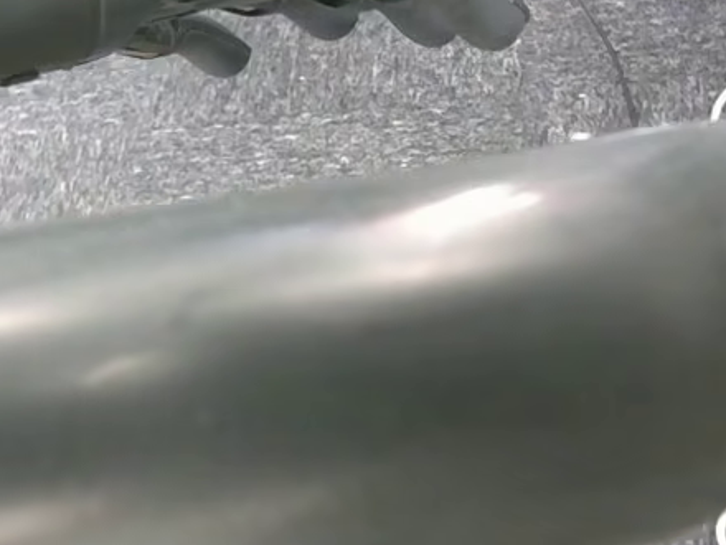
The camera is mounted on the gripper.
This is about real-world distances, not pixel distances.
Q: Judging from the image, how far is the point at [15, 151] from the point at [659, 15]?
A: 31.4 in
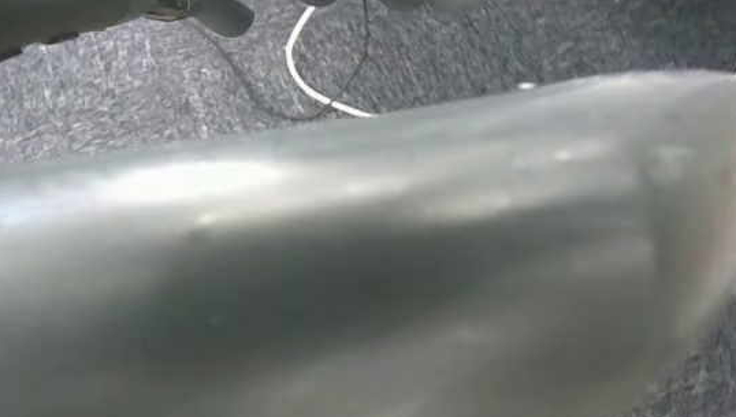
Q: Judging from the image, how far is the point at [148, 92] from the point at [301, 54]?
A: 8.7 in
